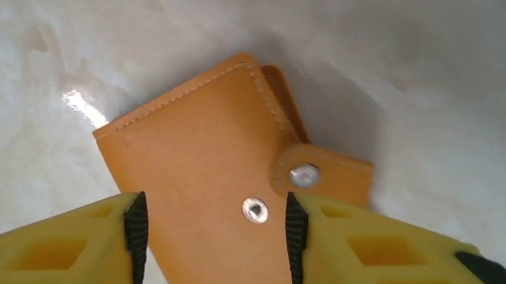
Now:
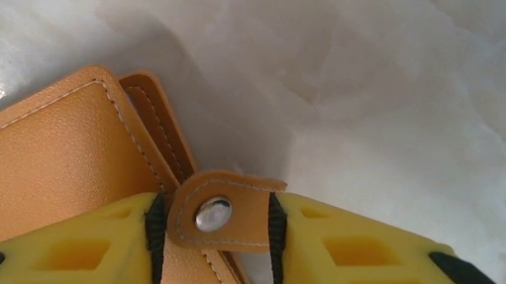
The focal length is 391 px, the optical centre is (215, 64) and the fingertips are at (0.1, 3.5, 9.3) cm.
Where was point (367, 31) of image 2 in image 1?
[449, 34]
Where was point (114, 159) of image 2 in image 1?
[253, 118]
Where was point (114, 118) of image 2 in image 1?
[254, 89]
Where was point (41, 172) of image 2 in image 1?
[202, 129]
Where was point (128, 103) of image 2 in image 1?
[264, 80]
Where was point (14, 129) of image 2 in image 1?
[187, 97]
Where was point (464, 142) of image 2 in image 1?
out of view
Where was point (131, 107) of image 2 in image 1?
[266, 83]
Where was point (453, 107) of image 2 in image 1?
out of view
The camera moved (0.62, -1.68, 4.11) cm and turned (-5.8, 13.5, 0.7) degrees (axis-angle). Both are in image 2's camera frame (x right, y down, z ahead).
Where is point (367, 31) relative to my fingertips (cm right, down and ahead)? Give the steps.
In image 1: (449, 34)
Lens distortion: small
Without the rotation = (449, 34) rotated by (5.8, -13.5, -0.7) degrees = (339, -3)
Disparity in y = -3 − 31 = -34 px
Pixels from centre = -3 − 64 = -67 px
Depth = (focal length × move down − pixels from centre × move ahead) / disparity = (391 × (-1.68) − (-67) × 4.11) / (-34) = (-656.88 − (-275.37)) / (-34) = -381.51 / (-34) = 11.2 cm
Right of the camera = (x − centre x) × depth / focal length = (367 − 215) × 11.2 / 391 = 4.4 cm
Down from the camera = (y − centre y) × depth / focal length = (31 − 64) × 11.2 / 391 = -0.9 cm
Offset = (right, down, depth) − fingertips = (4.4, -0.9, 11.2) − (0.1, 3.5, 9.3) = (4.3, -4.4, 1.9) cm
Is that point where the fingertips would close? no
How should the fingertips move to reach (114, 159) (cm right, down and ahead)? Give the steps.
In image 1: (253, 118)
Lens distortion: small
Without the rotation = (253, 118) rotated by (5.8, -13.5, -0.7) degrees = (161, 78)
Disparity in y = 78 − 159 = -81 px
Pixels from centre = 78 − 64 = 14 px
Depth = (focal length × move down − pixels from centre × move ahead) / disparity = (391 × (-1.68) − 14 × 4.11) / (-81) = (-656.88 − 57.54) / (-81) = -714.42 / (-81) = 8.8 cm
Right of the camera = (x − centre x) × depth / focal length = (114 − 215) × 8.8 / 391 = -2.3 cm
Down from the camera = (y − centre y) × depth / focal length = (159 − 64) × 8.8 / 391 = 2.1 cm
Offset = (right, down, depth) − fingertips = (-2.3, 2.1, 8.8) − (0.1, 3.5, 9.3) = (-2.4, -1.4, -0.5) cm
Is that point where the fingertips would close? maybe
